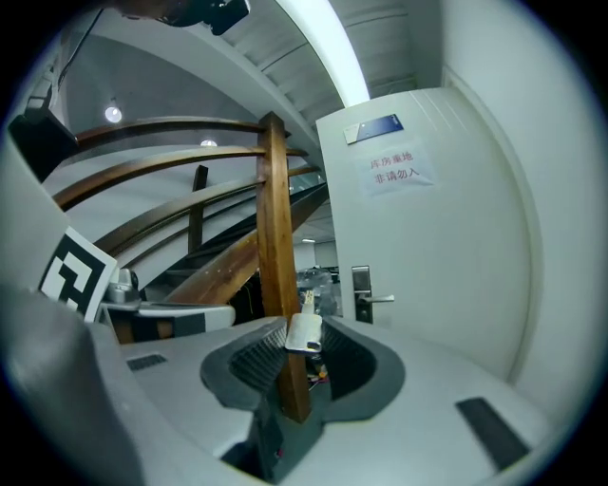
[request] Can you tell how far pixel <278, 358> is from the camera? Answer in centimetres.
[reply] 8.9 centimetres
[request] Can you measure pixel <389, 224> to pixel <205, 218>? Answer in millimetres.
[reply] 1990 millimetres
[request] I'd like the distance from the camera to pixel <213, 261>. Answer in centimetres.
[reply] 56.6 centimetres
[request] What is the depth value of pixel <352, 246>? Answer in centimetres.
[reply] 57.7 centimetres
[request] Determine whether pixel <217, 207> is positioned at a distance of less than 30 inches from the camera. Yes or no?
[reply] No
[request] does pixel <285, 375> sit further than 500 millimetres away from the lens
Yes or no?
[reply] Yes
